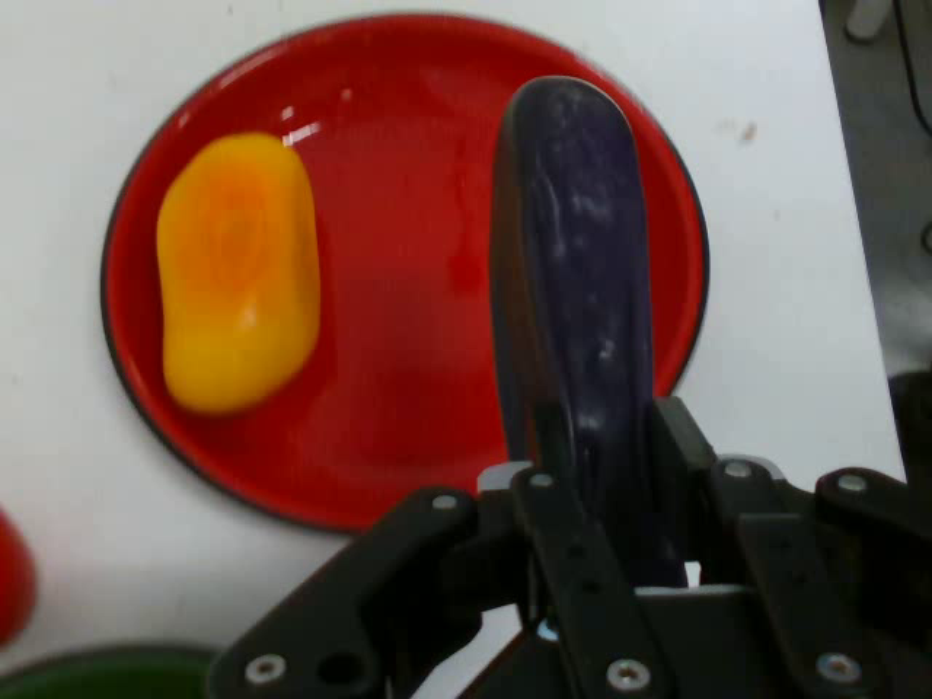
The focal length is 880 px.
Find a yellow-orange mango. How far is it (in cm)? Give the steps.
Location: (236, 270)
Endpoints: (159, 278), (319, 269)
Size in the image = sqrt((319 - 159)^2 + (278 - 269)^2) = 160 px
Real size ≈ 6.2 cm
Distance = focal length * real size / size in the image = 880 * 6.2 / 160 = 34.1 cm
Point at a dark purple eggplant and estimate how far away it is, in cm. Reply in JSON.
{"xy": [575, 275], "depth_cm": 19.6}
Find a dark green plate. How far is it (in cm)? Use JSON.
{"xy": [102, 673], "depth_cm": 30.0}
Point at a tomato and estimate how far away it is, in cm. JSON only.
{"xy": [13, 575], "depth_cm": 31.2}
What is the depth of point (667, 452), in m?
0.173
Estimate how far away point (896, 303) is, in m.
1.020
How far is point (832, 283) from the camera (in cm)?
38.6
